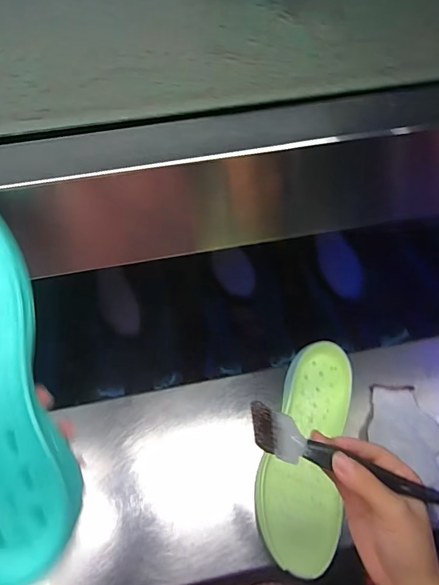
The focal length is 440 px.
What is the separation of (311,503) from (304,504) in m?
0.011

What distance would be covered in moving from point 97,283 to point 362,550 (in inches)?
21.89

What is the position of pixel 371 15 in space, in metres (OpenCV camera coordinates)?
(0.134, -0.247, 0.394)

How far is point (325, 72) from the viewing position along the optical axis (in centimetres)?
34.4

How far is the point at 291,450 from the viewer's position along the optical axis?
14.17 inches

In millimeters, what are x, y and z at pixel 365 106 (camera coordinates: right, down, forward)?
(101, -130, 309)

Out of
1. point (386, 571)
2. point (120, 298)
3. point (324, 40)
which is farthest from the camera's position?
point (120, 298)

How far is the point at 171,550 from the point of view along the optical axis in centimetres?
52.3

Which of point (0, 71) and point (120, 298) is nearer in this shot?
point (0, 71)

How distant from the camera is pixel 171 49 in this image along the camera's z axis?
0.363 metres

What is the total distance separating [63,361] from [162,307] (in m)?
0.202

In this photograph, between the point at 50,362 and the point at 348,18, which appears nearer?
the point at 348,18

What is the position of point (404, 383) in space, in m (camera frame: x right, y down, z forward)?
(0.265, 0.131, 0.643)

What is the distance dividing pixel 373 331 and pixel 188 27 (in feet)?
1.824

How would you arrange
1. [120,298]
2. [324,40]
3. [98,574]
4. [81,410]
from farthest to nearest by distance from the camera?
[120,298] → [81,410] → [98,574] → [324,40]

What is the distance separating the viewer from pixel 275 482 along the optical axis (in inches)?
21.61

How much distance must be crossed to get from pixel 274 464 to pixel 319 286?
32.9 cm

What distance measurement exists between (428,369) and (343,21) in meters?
0.495

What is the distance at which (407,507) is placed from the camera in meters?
0.326

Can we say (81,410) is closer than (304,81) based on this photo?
No

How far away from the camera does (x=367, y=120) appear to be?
29.8 cm

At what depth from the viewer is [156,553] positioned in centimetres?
52.2

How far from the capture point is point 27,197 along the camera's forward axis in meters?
0.660
